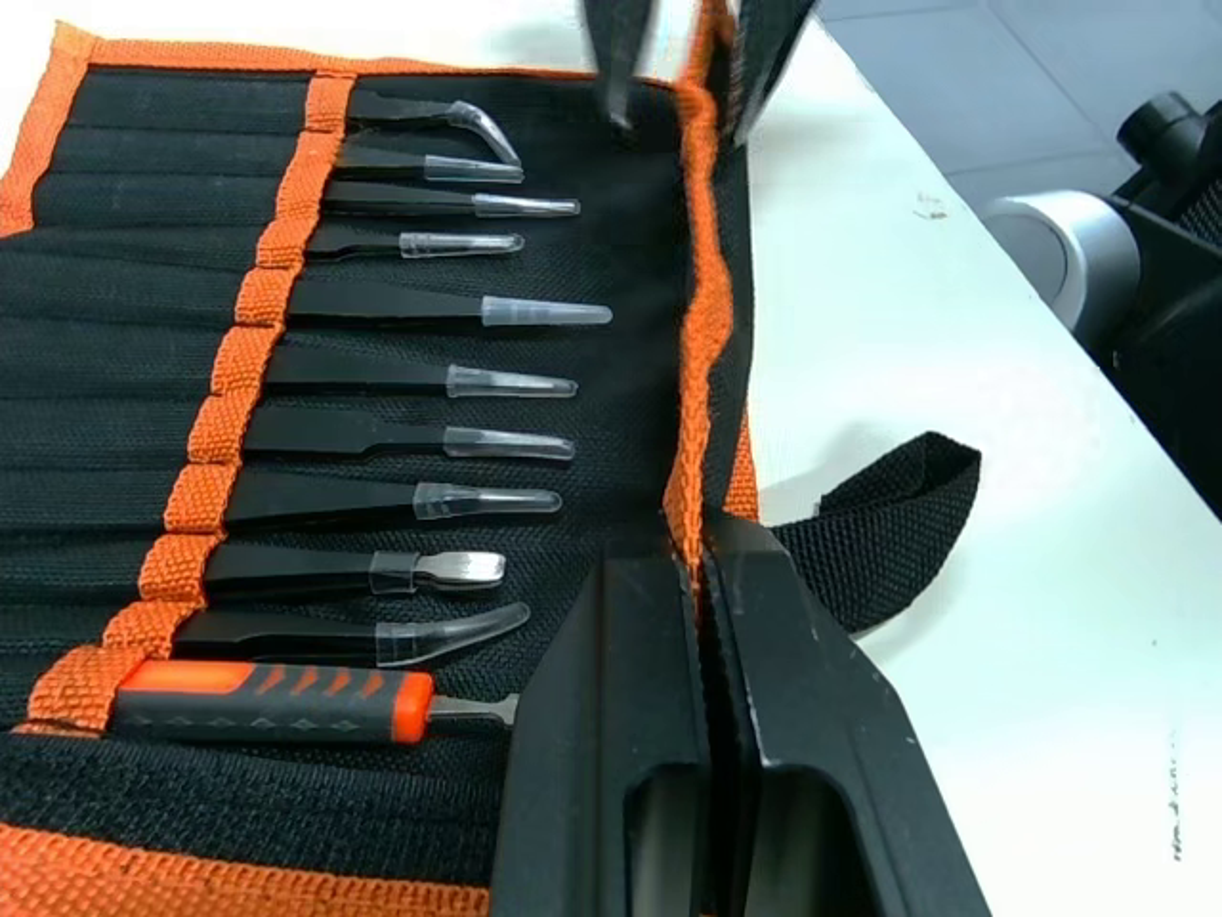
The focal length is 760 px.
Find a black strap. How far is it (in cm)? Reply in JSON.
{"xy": [881, 535], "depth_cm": 10.7}
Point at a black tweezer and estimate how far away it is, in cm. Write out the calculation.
Position in the image: (363, 199)
Edges: (323, 196), (578, 211)
Span in pixels = sqrt((578 - 323)^2 + (211 - 196)^2) = 255 px
Real span ≈ 5.7 cm
Depth = focal length * real span / span in pixels = 760 * 5.7 / 255 = 17.0 cm
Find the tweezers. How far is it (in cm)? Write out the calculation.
Position in the image: (298, 367)
Edges: (268, 368), (564, 378)
Span in pixels = sqrt((564 - 268)^2 + (378 - 368)^2) = 296 px
Real span ≈ 5.3 cm
Depth = focal length * real span / span in pixels = 760 * 5.3 / 296 = 13.6 cm
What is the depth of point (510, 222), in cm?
16.1
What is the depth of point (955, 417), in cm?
15.1
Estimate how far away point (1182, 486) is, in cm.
14.2
